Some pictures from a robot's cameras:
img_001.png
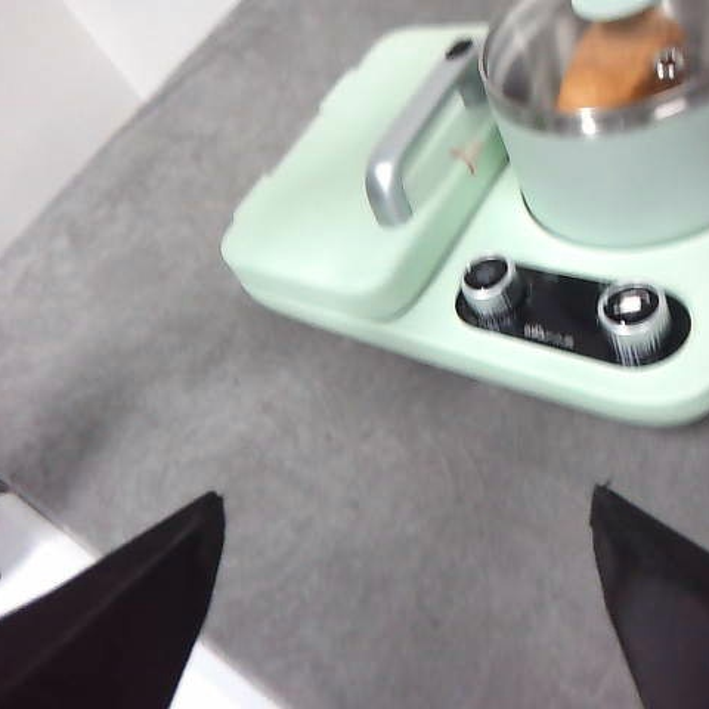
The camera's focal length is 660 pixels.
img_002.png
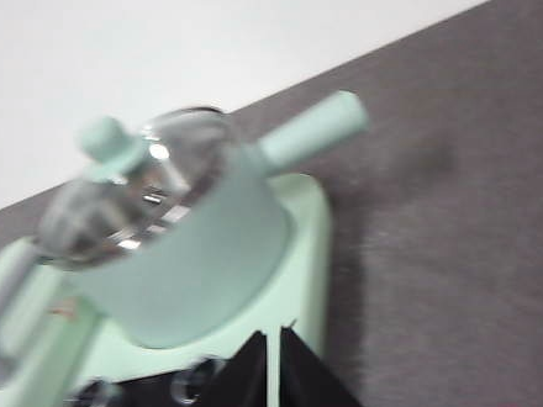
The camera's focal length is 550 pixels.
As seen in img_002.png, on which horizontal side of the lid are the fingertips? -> right
